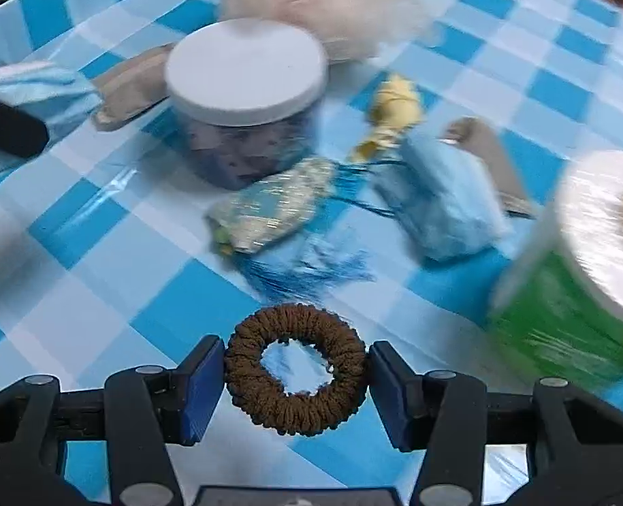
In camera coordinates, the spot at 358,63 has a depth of 40 centimeters.
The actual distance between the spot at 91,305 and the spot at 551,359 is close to 25 centimeters.
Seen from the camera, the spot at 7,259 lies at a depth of 28 centimeters.
